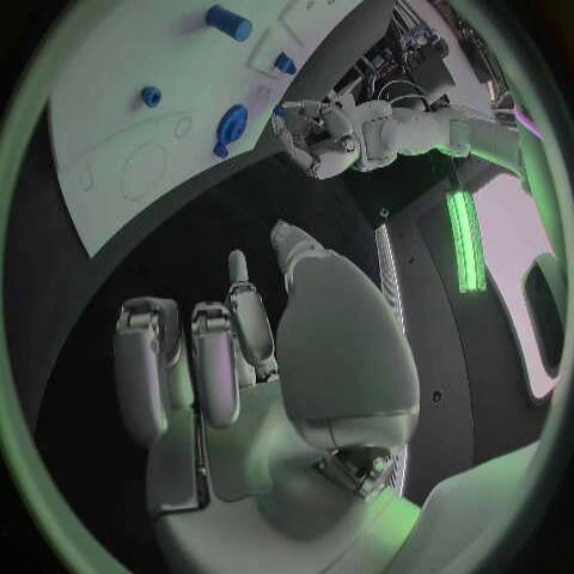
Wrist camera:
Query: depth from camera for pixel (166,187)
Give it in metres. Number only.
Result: 0.184
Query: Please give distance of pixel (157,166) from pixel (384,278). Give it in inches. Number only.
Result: 109.8
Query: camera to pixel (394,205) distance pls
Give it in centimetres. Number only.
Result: 256.8
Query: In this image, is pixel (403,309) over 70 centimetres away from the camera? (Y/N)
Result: Y
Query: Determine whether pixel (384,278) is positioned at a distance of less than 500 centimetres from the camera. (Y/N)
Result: Y
